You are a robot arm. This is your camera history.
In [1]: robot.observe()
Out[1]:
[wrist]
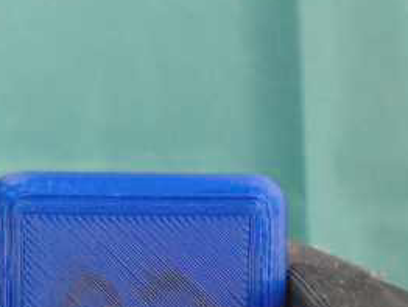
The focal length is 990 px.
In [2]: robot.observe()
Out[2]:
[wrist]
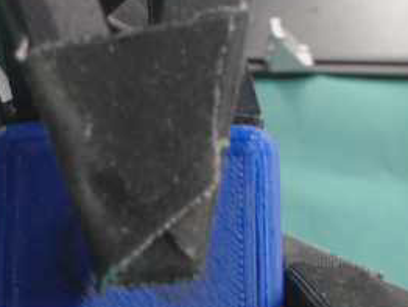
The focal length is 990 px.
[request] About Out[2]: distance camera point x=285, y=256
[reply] It's roughly 0.155 m from the lens.
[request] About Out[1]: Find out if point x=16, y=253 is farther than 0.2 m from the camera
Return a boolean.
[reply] false
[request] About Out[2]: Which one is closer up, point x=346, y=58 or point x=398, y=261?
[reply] Point x=398, y=261 is closer.
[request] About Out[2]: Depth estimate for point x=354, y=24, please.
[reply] About 0.716 m.
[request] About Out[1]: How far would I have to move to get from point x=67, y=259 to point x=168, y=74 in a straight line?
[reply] That's roughly 0.315 m.
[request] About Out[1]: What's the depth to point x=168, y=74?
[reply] 0.448 m or so.
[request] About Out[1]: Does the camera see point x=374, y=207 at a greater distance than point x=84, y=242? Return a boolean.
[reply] true
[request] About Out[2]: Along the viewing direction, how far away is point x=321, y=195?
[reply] Somewhere near 0.585 m.
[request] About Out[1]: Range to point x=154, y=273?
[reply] Roughly 0.138 m.
